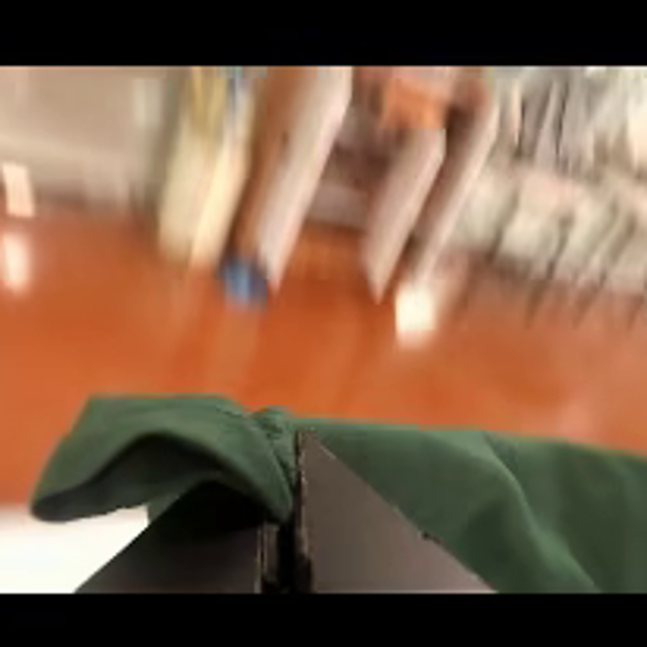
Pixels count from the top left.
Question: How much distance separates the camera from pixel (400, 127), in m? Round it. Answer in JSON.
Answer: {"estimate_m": 2.3}

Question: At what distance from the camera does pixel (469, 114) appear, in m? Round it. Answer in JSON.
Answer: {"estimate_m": 2.5}

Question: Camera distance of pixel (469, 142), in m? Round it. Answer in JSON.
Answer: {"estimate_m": 2.5}

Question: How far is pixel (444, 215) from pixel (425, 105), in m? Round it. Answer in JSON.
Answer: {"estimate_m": 0.4}

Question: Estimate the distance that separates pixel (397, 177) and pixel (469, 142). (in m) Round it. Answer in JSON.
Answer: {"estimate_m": 0.3}

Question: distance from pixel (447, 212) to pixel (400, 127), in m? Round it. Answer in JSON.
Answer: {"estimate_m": 0.4}

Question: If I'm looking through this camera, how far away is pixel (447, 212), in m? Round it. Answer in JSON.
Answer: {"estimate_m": 2.6}

